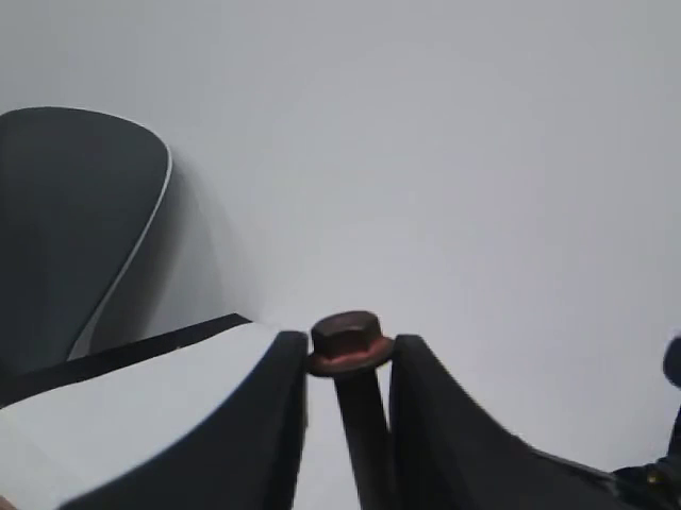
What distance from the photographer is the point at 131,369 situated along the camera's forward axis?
623 millimetres

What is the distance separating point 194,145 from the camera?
869 millimetres

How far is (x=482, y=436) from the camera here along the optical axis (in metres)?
0.077

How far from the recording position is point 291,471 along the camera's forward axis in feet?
0.350

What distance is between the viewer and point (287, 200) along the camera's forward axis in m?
0.782

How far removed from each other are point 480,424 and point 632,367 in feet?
1.887

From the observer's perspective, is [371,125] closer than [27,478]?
No

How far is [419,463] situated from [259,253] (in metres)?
0.752

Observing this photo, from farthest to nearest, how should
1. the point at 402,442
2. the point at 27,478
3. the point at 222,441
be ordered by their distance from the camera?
1. the point at 27,478
2. the point at 402,442
3. the point at 222,441

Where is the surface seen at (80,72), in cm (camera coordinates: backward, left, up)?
(-99.9, 49.1, 30.1)

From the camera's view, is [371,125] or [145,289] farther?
[145,289]

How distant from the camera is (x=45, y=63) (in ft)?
3.458

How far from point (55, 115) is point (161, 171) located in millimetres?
298

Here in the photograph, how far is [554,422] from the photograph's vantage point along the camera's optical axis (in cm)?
61.7

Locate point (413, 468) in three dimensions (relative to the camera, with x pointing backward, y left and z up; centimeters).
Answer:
(-9.2, -1.3, -4.1)

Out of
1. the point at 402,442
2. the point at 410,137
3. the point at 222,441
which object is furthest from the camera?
the point at 410,137

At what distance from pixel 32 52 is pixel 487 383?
1.063 meters

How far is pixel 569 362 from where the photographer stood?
599 millimetres

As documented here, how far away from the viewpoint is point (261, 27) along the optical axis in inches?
30.29

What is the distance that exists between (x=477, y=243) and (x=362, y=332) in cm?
55.5

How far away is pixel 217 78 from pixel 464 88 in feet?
1.321

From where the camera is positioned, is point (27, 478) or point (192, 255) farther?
point (192, 255)

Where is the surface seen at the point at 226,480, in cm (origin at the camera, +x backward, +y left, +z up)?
(-6.4, 1.4, -3.0)
